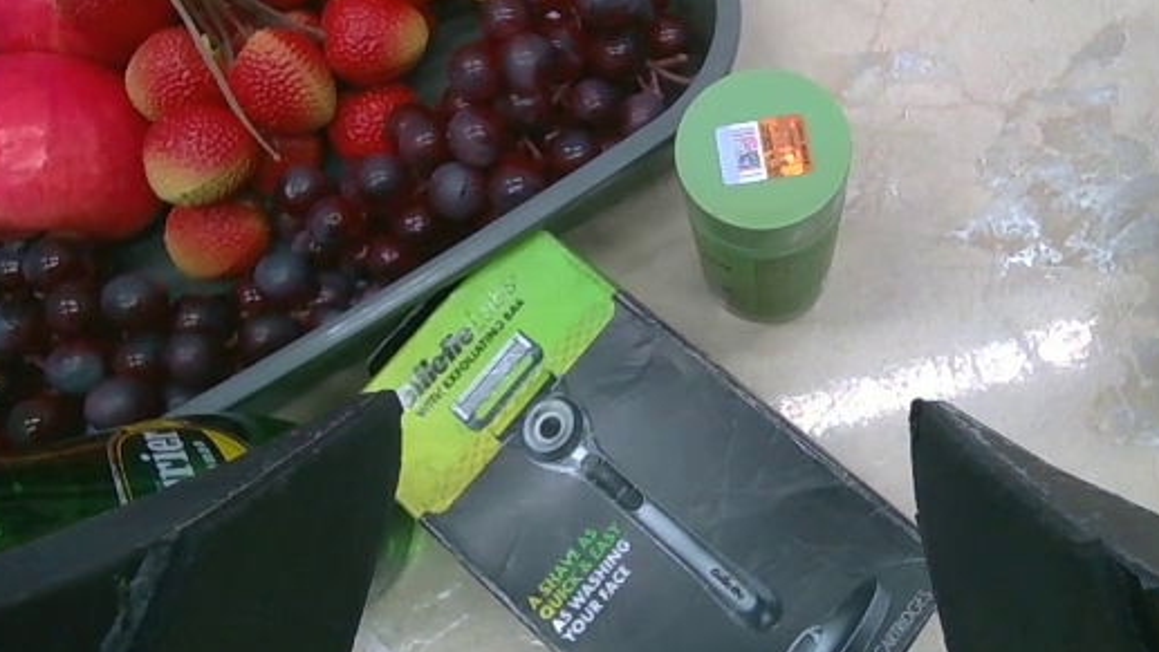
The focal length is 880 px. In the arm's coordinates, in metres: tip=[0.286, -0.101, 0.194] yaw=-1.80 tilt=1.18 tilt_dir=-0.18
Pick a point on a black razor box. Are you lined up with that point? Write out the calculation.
Black razor box: at (642, 514)
Going straight down, the gripper lands at: (715, 489)
Error right in the picture: about -0.022 m
Error up in the picture: about -0.007 m
Picture right, in the arm's axes = (cos(yaw), sin(yaw)) = (cos(-1.80), sin(-1.80)) = (-0.227, -0.974)
Picture up, in the arm's axes = (-sin(yaw), cos(yaw)) = (0.974, -0.227)
Move = error right * picture right + error up * picture up = -0.022 * (-0.227, -0.974) + (-0.007) * (0.974, -0.227) = (-0.002, 0.023) m
Target = tip + move = (0.286, -0.101) + (-0.002, 0.023) = (0.284, -0.078) m
Length of the move = sqrt((-0.002)^2 + 0.023^2) = 0.023 m
Lined up (within 0.02 m)? 0.023 >= 0.02, so no
